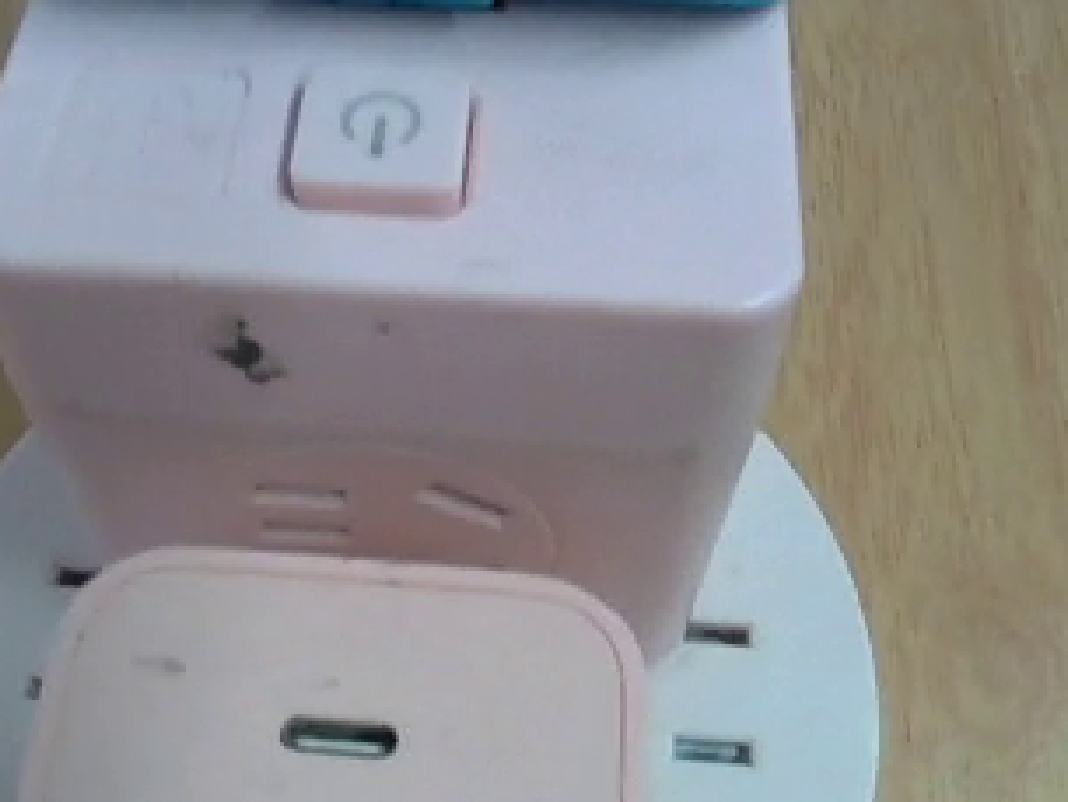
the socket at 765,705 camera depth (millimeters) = 139
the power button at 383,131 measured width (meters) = 0.012
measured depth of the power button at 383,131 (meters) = 0.095
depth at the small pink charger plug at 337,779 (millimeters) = 93
